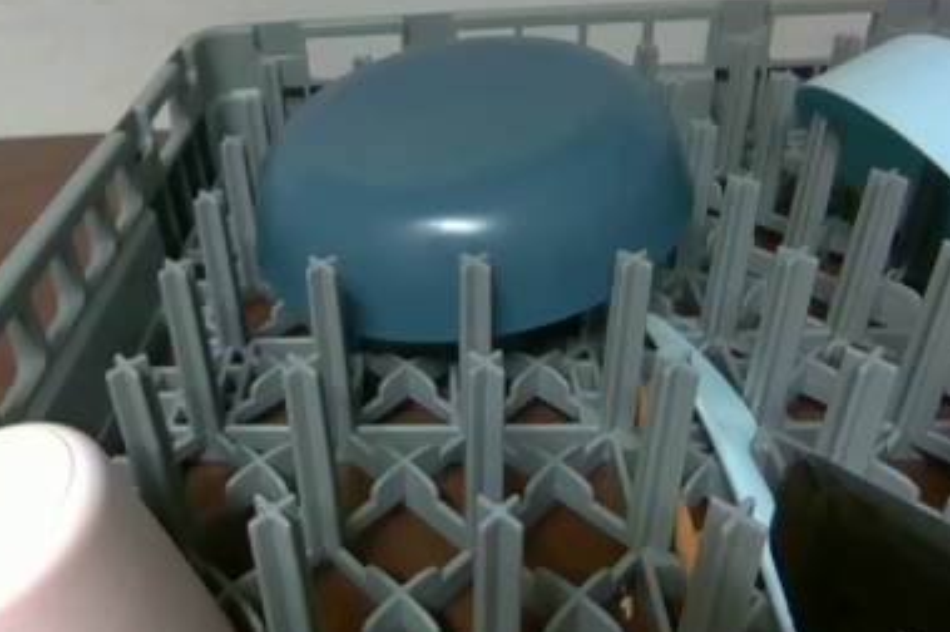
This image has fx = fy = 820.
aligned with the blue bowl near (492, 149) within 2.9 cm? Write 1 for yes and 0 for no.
0
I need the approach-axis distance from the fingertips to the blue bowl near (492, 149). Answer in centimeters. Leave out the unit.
23.0
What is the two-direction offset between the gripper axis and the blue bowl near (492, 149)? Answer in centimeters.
5.0 right, 3.1 down
